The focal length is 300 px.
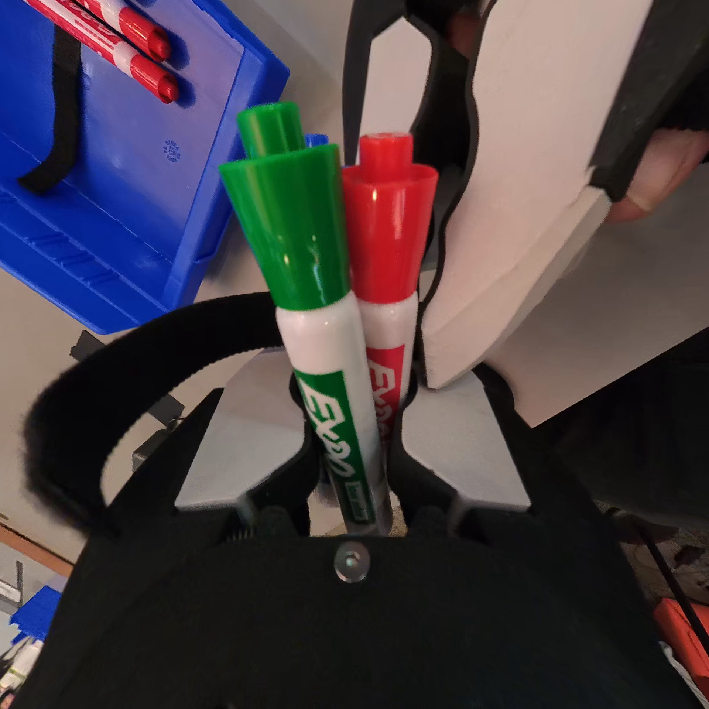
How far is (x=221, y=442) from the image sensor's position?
0.245ft

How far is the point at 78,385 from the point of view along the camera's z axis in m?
0.066

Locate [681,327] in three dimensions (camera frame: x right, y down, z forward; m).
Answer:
(0.239, -0.020, 0.217)

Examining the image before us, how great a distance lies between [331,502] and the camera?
0.100 m

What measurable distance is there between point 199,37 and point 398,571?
1.027 feet

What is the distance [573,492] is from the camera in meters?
0.064

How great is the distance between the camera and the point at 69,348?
1.535 feet

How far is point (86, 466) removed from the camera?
65 millimetres

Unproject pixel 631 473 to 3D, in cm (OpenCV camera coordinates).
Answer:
(31.4, 13.5, 33.7)

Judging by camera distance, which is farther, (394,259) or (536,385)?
(536,385)

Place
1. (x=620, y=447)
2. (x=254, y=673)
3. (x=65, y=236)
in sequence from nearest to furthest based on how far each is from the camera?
(x=254, y=673) < (x=65, y=236) < (x=620, y=447)

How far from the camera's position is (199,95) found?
0.715ft

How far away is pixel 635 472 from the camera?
333 millimetres

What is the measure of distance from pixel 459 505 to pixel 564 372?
0.248m

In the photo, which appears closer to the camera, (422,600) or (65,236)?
(422,600)

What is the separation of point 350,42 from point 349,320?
0.312ft

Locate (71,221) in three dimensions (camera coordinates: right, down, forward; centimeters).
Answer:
(-24.3, -11.4, 25.6)

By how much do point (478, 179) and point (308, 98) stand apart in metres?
0.208

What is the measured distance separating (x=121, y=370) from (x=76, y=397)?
0.011m

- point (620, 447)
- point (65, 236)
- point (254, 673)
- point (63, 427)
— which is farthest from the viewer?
point (620, 447)

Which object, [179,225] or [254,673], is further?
[179,225]

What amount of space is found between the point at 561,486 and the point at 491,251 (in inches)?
2.09

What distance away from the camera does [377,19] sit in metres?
0.082
